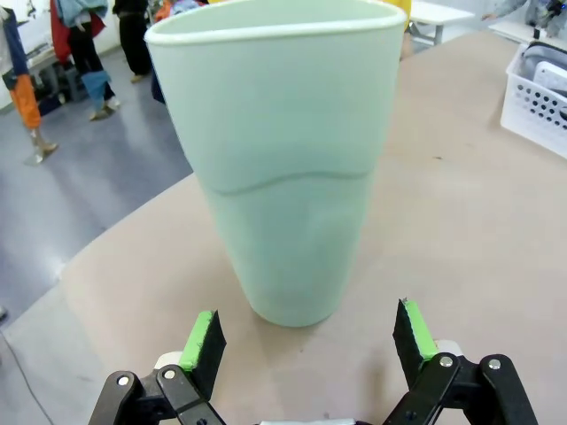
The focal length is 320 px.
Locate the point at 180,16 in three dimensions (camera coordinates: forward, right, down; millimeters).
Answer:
(108, -42, -82)

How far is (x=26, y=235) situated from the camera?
1.611m

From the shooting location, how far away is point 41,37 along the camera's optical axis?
2.601 m

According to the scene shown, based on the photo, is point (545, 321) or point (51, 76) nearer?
point (545, 321)

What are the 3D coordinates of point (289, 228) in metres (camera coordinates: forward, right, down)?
(0.116, 0.002, 0.004)

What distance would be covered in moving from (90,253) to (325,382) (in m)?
0.215

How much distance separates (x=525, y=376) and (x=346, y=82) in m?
0.197

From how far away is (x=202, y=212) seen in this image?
0.267 metres

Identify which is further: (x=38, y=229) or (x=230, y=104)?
(x=38, y=229)

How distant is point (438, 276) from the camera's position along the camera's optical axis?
0.200 m

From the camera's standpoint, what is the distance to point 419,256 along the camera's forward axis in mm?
214

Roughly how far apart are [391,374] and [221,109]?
0.526ft

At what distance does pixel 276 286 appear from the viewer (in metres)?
0.150

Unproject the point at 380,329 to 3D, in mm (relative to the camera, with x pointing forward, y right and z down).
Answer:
(179, 58, 67)

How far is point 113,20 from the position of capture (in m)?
3.493

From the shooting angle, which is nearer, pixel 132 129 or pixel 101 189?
pixel 101 189

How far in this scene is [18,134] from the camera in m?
2.887

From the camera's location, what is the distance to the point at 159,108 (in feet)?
8.471

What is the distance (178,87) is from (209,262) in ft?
0.537

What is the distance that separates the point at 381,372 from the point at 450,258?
0.100 m

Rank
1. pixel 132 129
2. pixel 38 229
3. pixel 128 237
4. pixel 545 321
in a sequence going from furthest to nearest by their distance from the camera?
pixel 132 129 → pixel 38 229 → pixel 128 237 → pixel 545 321

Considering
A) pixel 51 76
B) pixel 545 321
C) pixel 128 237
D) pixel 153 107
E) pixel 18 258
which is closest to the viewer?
pixel 545 321

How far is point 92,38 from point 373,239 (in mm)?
3236
